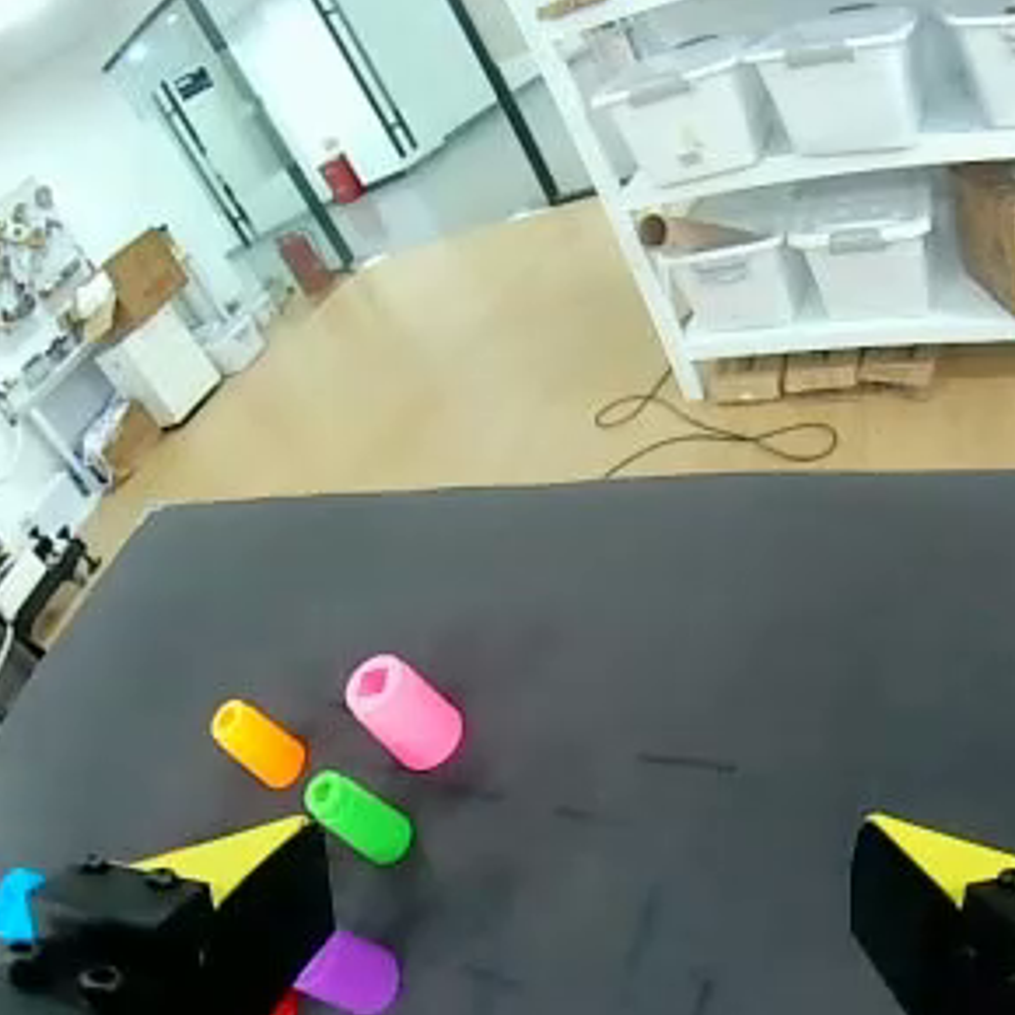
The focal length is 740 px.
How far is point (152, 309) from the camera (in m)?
3.600
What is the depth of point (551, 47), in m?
1.170
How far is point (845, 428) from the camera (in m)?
1.496
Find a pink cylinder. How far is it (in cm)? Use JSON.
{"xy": [404, 705], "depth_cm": 34.3}
